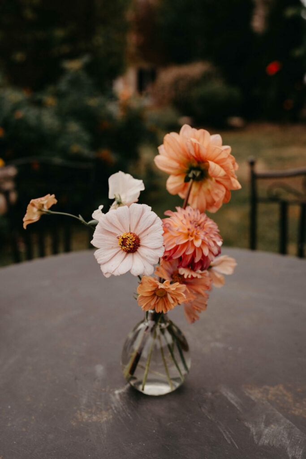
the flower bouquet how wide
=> About 22.6cm.
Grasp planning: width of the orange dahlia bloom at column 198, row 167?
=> About 9.6cm.
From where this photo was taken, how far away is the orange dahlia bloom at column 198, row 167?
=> About 70.6cm.
